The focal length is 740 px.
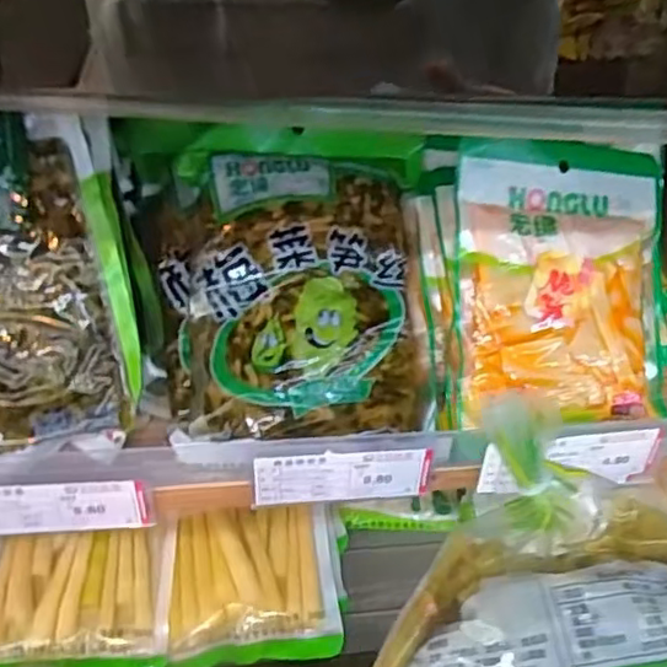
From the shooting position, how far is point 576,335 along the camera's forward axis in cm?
41.1

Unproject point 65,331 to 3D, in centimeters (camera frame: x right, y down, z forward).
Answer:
(-14.1, -0.1, 40.0)

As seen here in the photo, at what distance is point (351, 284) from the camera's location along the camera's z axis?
43.4 centimetres

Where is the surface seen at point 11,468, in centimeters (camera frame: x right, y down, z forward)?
(-16.0, 6.8, 37.4)

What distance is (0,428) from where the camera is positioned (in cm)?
38.5

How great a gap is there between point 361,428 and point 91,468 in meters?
0.141

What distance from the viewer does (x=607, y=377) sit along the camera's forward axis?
1.349 feet

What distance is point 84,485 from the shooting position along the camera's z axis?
14.88 inches

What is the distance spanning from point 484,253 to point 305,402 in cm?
13.2

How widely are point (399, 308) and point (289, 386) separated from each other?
0.271ft

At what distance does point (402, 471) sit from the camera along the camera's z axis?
40.1cm

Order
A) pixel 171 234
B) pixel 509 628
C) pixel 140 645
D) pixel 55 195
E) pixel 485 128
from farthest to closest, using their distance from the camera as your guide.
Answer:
1. pixel 140 645
2. pixel 171 234
3. pixel 55 195
4. pixel 485 128
5. pixel 509 628

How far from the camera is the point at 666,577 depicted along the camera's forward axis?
198mm

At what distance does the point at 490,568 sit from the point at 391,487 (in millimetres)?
190

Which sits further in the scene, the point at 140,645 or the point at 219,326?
the point at 140,645

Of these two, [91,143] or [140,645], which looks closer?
[91,143]

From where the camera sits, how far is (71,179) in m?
0.405

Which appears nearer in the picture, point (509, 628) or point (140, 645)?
point (509, 628)

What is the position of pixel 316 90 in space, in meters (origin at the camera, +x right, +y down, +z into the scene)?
(-0.015, -0.233, 0.730)

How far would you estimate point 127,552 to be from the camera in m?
0.589

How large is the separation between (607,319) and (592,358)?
0.082ft

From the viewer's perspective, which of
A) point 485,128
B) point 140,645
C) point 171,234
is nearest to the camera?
point 485,128

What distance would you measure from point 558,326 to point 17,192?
0.297 meters
